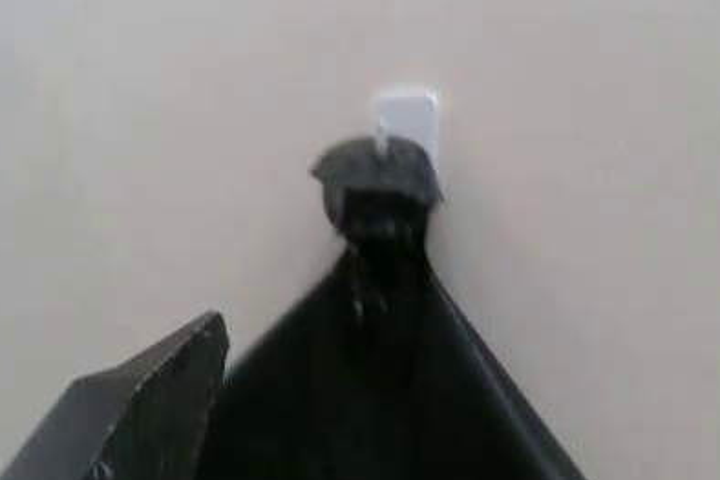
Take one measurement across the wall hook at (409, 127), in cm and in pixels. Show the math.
True size ~ 4.5 cm
Edge pixels: (375, 125), (439, 129)
Size in the image = sqrt((439 - 375)**2 + (129 - 125)**2) = 64 px
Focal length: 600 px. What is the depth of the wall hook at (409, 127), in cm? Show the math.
Depth = focal length * true size / size in the image = 600 * 4.5 / 64 = 42.2 cm
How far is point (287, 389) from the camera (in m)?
0.38
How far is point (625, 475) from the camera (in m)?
0.34
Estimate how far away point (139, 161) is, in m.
0.48
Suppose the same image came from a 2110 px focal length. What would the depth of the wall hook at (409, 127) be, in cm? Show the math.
Depth = focal length * true size / size in the image = 2110 * 4.5 / 64 = 148.4 cm
